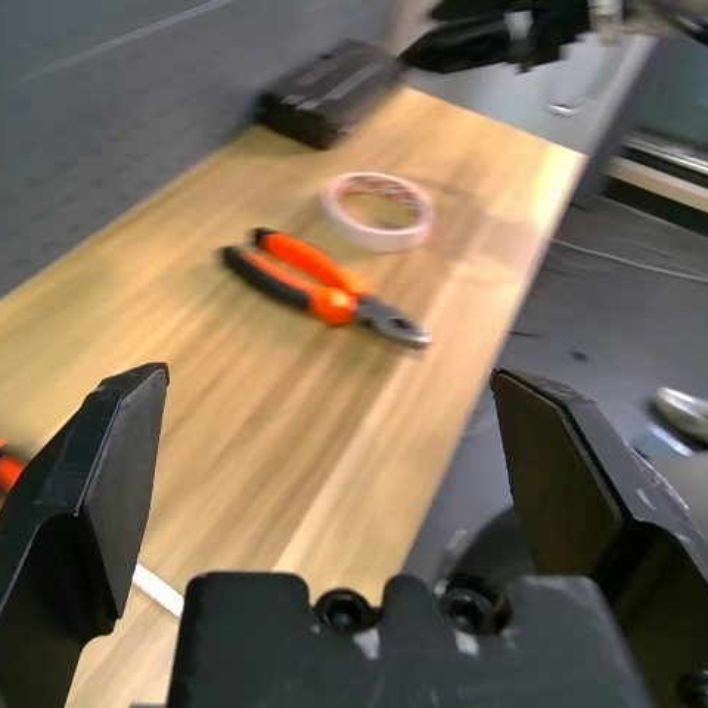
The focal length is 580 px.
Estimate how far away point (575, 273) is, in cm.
145.7
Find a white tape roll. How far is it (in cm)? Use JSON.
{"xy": [400, 191], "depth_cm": 50.6}
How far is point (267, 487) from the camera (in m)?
0.303
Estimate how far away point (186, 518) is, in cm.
28.6
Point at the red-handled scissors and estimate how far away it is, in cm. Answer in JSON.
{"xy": [341, 301], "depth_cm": 38.1}
